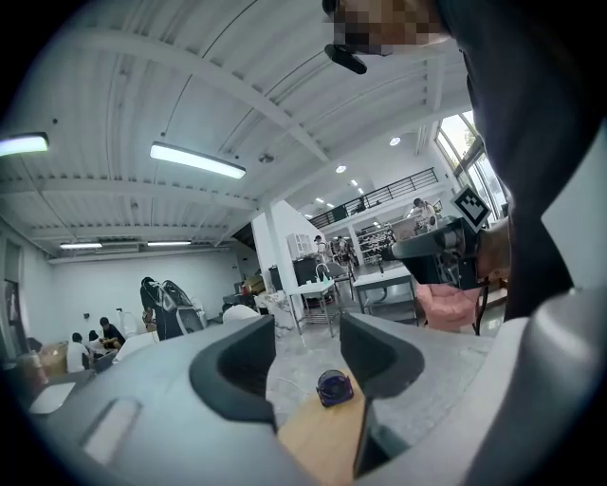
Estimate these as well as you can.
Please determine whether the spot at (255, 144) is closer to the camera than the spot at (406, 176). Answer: yep
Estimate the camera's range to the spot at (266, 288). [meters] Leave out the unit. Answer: 3.31
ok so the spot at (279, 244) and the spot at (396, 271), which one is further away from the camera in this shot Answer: spot at (279, 244)
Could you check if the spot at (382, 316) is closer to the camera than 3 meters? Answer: yep
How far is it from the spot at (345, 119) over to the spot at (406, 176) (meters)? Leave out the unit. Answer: 6.31
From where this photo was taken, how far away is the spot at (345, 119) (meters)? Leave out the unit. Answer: 1.53
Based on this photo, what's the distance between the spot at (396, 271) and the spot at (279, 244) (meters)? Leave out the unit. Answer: 2.05
